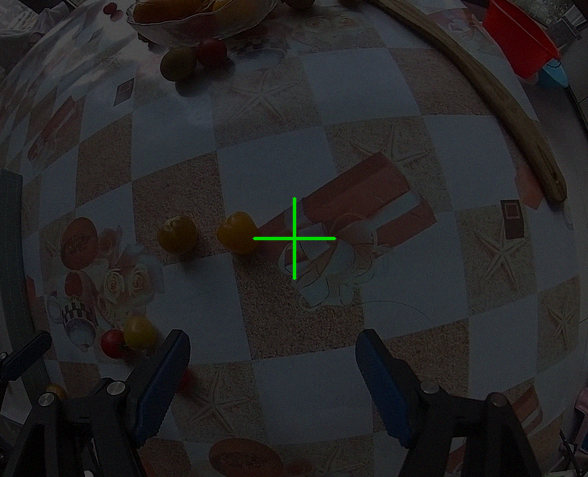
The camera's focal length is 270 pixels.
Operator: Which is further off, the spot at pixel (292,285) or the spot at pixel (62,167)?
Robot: the spot at pixel (62,167)
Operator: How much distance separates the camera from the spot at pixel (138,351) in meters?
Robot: 0.147 metres
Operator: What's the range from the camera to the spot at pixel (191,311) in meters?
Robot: 0.146 metres
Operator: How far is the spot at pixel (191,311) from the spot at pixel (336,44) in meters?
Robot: 0.210 metres
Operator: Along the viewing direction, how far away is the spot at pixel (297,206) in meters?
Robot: 0.147 metres
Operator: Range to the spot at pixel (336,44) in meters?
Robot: 0.156 metres
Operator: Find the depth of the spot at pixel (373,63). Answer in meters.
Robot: 0.152 metres
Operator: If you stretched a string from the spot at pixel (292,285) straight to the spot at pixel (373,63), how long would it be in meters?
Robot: 0.161 metres
